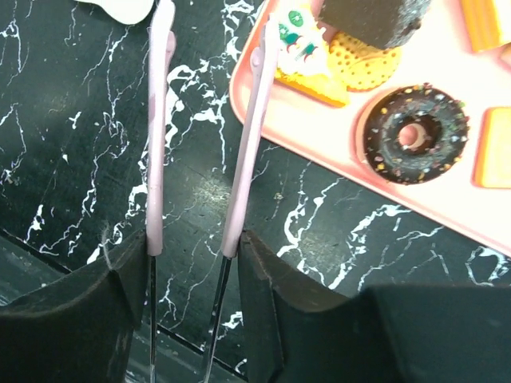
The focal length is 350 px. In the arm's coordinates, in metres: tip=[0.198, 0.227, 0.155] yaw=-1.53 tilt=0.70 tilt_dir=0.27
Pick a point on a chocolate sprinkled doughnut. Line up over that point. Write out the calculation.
Chocolate sprinkled doughnut: at (414, 134)
Going straight down, the gripper lands at: (231, 184)
Error right in the picture ~ 0.130 m
Error up in the picture ~ 0.042 m
Picture right, in the arm's axes = (cos(yaw), sin(yaw)) = (cos(-1.53), sin(-1.53)) = (0.041, -0.999)
Picture up, in the arm's axes = (-sin(yaw), cos(yaw)) = (0.999, 0.041)
Move = error right * picture right + error up * picture up = 0.130 * (0.041, -0.999) + 0.042 * (0.999, 0.041) = (0.047, -0.128) m
Target = tip + move = (0.198, 0.227) + (0.047, -0.128) = (0.245, 0.099) m
Length of the move = sqrt(0.047**2 + (-0.128)**2) = 0.136 m
Lined up to begin with (within 0.02 m)? 0.136 >= 0.02, so no
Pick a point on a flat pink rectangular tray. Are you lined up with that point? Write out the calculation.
Flat pink rectangular tray: at (342, 112)
Going straight down, the gripper lands at: (231, 184)
Error right in the picture ~ 0.084 m
Error up in the picture ~ 0.058 m
Picture right, in the arm's axes = (cos(yaw), sin(yaw)) = (cos(-1.53), sin(-1.53)) = (0.041, -0.999)
Picture up, in the arm's axes = (-sin(yaw), cos(yaw)) = (0.999, 0.041)
Move = error right * picture right + error up * picture up = 0.084 * (0.041, -0.999) + 0.058 * (0.999, 0.041) = (0.061, -0.082) m
Target = tip + move = (0.198, 0.227) + (0.061, -0.082) = (0.259, 0.145) m
Length of the move = sqrt(0.061**2 + (-0.082)**2) = 0.102 m
Lined up (within 0.02 m)? 0.102 >= 0.02, so no
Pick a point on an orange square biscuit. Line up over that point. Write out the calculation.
Orange square biscuit: at (510, 148)
Going straight down, the gripper lands at: (231, 184)
Error right in the picture ~ 0.197 m
Error up in the picture ~ 0.033 m
Picture right, in the arm's axes = (cos(yaw), sin(yaw)) = (cos(-1.53), sin(-1.53)) = (0.041, -0.999)
Picture up, in the arm's axes = (-sin(yaw), cos(yaw)) = (0.999, 0.041)
Move = error right * picture right + error up * picture up = 0.197 * (0.041, -0.999) + 0.033 * (0.999, 0.041) = (0.041, -0.195) m
Target = tip + move = (0.198, 0.227) + (0.041, -0.195) = (0.239, 0.032) m
Length of the move = sqrt(0.041**2 + (-0.195)**2) = 0.199 m
Lined up to begin with (within 0.02 m)? 0.199 >= 0.02, so no
